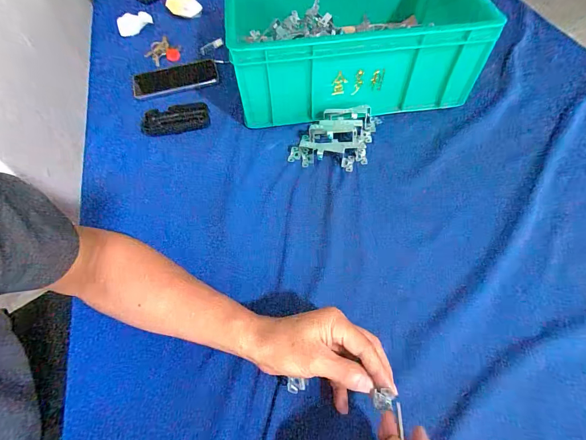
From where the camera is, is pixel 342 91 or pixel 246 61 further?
pixel 342 91

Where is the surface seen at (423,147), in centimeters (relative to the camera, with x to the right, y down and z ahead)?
(21.8, -12.0, 53.3)

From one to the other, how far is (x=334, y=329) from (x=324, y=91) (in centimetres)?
38.6

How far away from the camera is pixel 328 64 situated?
48.5cm

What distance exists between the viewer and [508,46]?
0.681 meters

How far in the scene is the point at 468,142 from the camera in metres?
0.533

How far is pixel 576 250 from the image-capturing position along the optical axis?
0.426 m

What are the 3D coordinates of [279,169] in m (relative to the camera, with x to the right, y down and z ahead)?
(-0.022, -0.085, 0.543)

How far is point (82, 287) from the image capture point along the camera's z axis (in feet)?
1.174

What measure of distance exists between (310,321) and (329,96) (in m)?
0.383

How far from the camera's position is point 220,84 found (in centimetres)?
63.8

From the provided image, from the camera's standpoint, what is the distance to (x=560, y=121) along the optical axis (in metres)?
0.554

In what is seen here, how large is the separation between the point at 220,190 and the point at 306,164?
0.160 m

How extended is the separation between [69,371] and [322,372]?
0.931ft

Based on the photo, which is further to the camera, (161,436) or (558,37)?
(558,37)

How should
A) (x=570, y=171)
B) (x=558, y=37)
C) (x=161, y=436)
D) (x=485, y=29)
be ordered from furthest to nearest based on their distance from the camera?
1. (x=558, y=37)
2. (x=570, y=171)
3. (x=485, y=29)
4. (x=161, y=436)

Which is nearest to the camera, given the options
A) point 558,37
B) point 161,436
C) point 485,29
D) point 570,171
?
point 161,436

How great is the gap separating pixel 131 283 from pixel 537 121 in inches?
26.87

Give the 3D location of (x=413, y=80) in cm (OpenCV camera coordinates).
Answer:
(19.7, -22.8, 52.5)

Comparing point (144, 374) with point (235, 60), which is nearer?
point (144, 374)

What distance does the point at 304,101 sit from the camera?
0.541 meters

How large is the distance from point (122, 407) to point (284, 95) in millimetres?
477

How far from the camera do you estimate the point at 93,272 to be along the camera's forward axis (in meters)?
0.358
